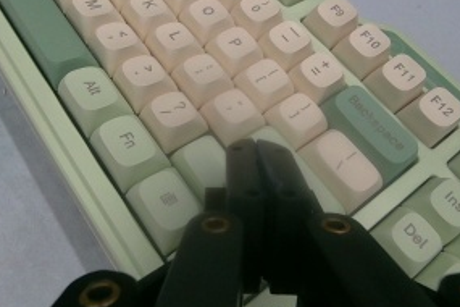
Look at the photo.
Should a person facing the camera turn left to look at the key at pixel x=342, y=167?
Answer: yes
After a vertical flip (top swapped with bottom), which half of the image would the key at pixel x=342, y=167 be in, right or left?
Answer: right
